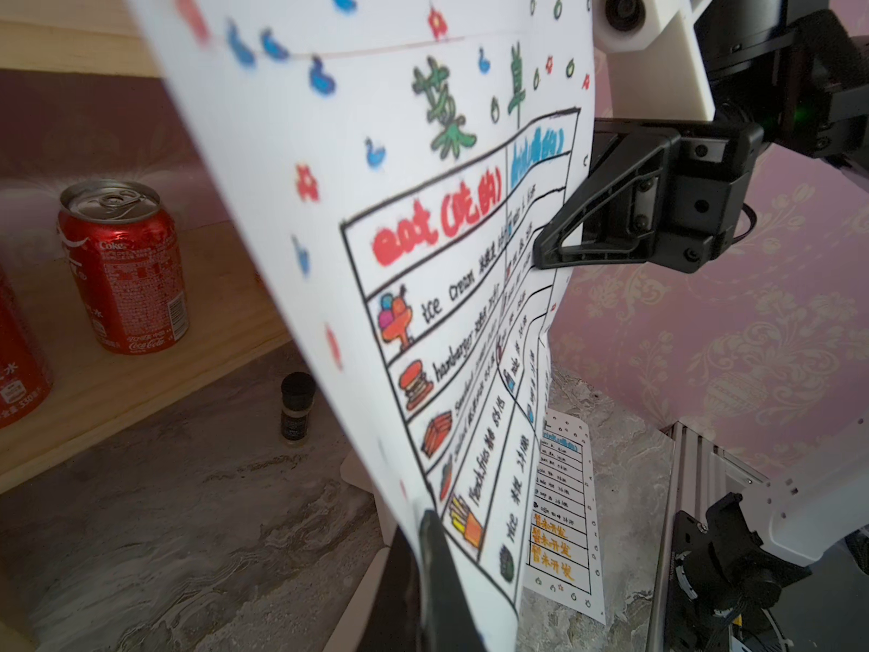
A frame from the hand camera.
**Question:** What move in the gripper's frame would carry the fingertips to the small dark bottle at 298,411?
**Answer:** 151 millimeters to the left, 213 millimeters down and 299 millimeters forward

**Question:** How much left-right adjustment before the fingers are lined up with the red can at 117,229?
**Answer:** 191 millimeters to the left

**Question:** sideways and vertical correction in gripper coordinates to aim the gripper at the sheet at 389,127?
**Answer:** 6 millimeters to the left and 87 millimeters up

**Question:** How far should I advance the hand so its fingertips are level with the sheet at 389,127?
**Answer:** 19 millimeters

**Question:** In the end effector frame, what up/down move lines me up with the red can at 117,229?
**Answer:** 32 millimeters up

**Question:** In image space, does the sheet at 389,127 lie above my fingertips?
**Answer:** yes

